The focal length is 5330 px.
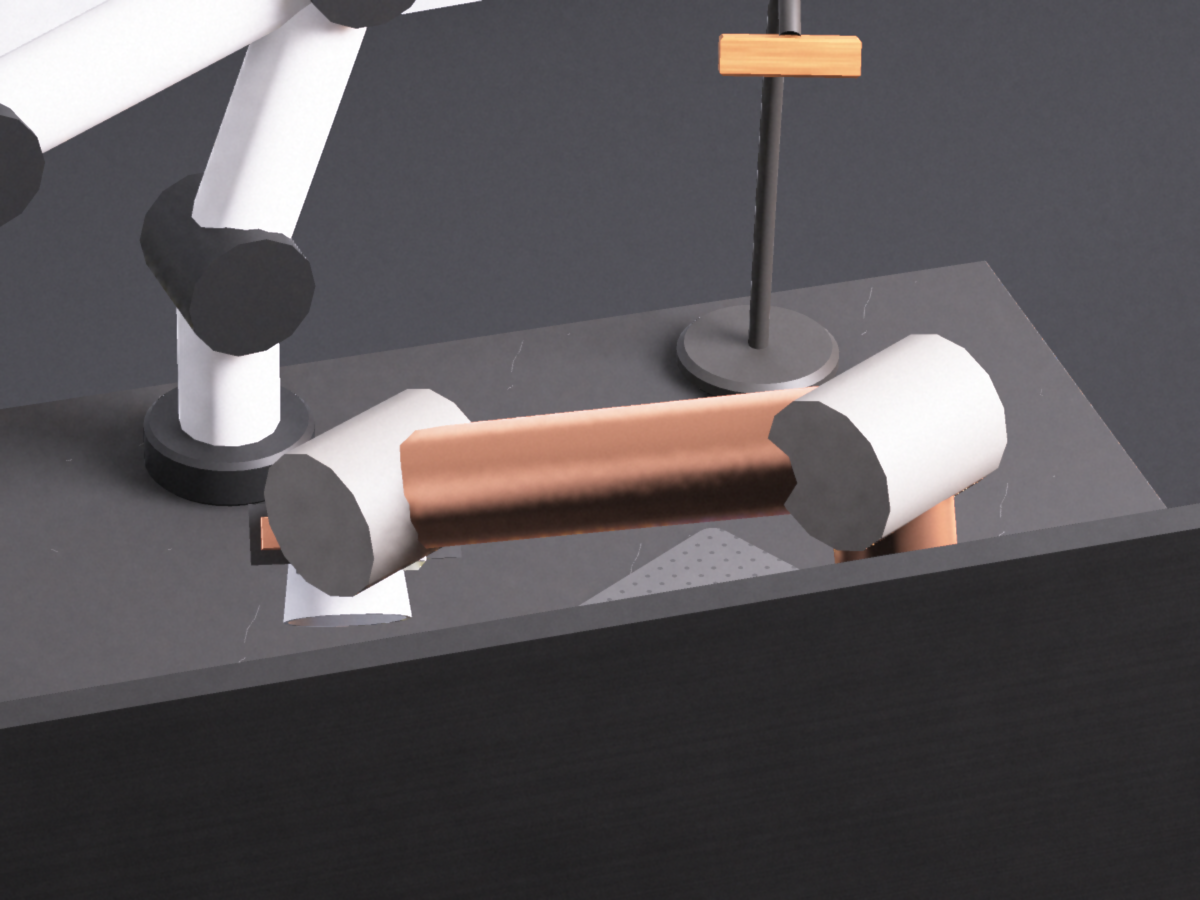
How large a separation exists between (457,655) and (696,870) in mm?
197

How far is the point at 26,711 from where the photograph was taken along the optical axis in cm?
243.5

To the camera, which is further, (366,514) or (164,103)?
(164,103)

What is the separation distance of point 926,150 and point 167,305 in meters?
0.868

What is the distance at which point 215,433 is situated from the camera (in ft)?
11.697

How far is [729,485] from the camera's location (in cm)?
278.8

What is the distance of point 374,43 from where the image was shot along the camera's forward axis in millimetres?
5912

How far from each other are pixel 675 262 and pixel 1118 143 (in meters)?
0.553

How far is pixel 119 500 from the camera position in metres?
3.575

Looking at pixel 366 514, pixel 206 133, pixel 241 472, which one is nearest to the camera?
pixel 366 514

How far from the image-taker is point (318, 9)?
339.8 centimetres

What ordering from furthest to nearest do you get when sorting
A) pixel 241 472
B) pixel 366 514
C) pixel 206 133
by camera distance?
pixel 206 133 > pixel 241 472 > pixel 366 514

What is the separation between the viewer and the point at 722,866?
260.6 cm

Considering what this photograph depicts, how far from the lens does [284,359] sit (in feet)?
17.593

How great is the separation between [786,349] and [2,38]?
2.239m

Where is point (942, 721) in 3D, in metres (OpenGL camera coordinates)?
(0.167, -0.133, -2.601)

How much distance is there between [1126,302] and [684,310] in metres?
1.769

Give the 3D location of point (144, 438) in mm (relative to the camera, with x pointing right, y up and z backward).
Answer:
(-307, 8, -3593)

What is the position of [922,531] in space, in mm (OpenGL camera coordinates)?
(168, -42, -2773)

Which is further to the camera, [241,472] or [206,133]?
[206,133]

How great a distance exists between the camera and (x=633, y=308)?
17.918 feet

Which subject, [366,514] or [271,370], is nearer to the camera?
[366,514]

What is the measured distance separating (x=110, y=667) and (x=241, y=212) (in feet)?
1.023
